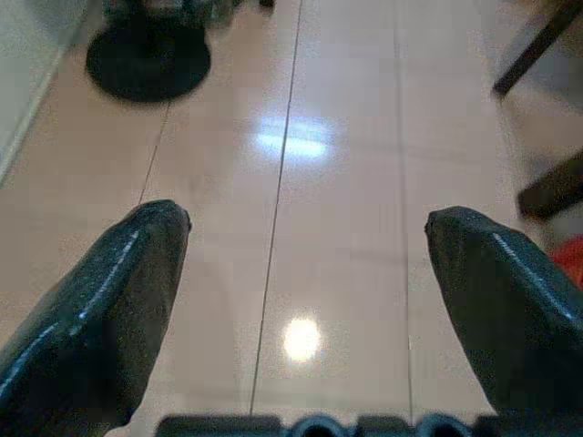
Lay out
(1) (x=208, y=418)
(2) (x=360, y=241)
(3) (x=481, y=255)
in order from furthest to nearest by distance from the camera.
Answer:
(2) (x=360, y=241)
(3) (x=481, y=255)
(1) (x=208, y=418)

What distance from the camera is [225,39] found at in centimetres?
99.0

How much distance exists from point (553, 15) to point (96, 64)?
1062 mm

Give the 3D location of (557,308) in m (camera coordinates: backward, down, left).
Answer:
(-0.058, 0.015, -0.042)

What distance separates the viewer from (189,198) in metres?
0.817

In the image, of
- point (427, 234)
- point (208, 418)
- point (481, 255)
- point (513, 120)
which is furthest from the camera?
point (513, 120)

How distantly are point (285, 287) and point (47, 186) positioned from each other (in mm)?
566

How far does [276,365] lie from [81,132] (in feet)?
2.210

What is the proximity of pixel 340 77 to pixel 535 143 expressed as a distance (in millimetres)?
531

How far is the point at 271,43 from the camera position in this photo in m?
1.003

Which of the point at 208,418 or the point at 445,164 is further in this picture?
the point at 445,164

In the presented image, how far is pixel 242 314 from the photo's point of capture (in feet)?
2.382

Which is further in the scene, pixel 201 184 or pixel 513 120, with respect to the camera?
pixel 513 120

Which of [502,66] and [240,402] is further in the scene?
[502,66]

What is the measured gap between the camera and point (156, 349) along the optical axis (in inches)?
3.08

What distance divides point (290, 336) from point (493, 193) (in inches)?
23.06

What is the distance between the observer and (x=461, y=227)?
0.082m

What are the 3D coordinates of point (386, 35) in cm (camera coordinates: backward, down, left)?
(-106.5, -51.7, -27.5)

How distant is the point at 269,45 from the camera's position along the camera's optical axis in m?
0.999

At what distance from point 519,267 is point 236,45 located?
1.047 m

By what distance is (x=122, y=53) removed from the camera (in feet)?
2.948

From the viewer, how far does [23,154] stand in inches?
32.53

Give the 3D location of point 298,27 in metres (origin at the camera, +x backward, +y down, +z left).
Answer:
(-1.039, -0.524, -0.020)
